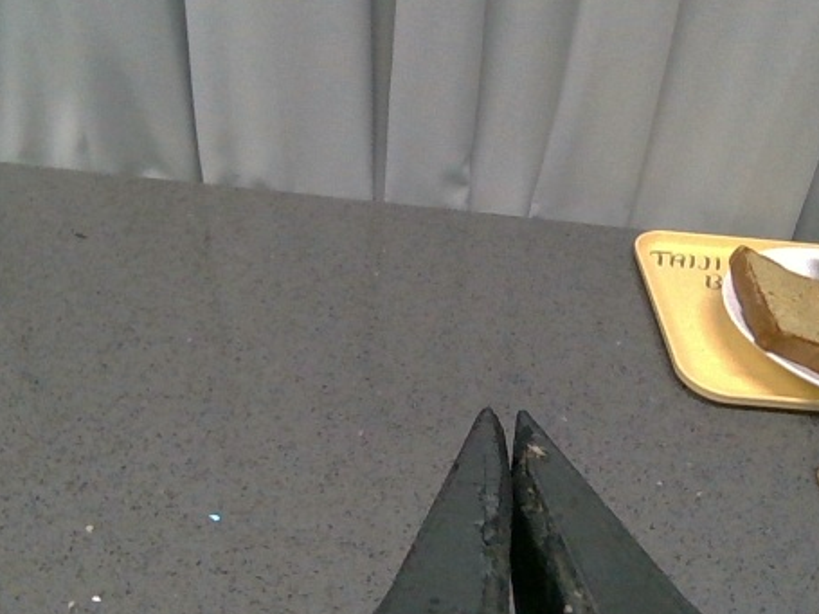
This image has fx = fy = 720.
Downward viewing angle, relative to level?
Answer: 34 deg
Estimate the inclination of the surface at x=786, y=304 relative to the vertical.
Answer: 74 deg
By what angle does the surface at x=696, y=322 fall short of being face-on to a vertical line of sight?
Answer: 2 deg
